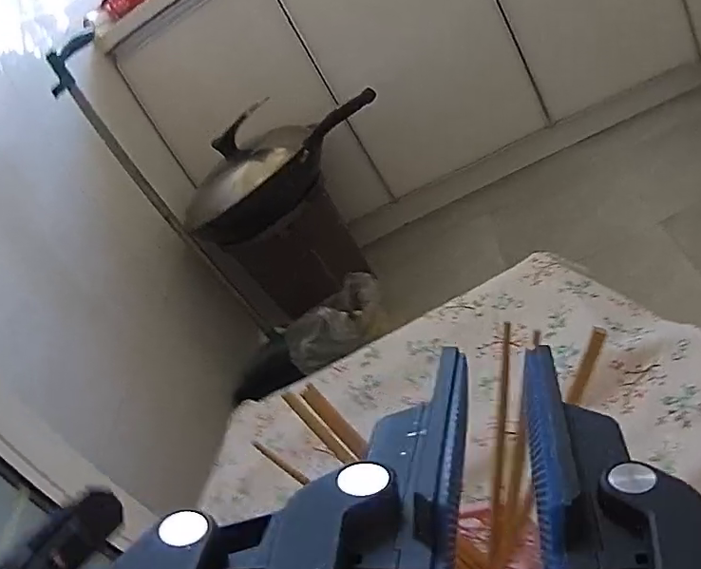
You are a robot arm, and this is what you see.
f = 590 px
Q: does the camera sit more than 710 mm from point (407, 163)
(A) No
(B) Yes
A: (B)
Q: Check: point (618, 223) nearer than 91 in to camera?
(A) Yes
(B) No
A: (A)
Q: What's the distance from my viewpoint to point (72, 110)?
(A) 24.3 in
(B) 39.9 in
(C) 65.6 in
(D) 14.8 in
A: (B)
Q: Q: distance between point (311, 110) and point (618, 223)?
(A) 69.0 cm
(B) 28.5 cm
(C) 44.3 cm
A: (A)
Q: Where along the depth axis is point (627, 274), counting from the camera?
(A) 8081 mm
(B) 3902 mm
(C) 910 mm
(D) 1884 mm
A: (C)
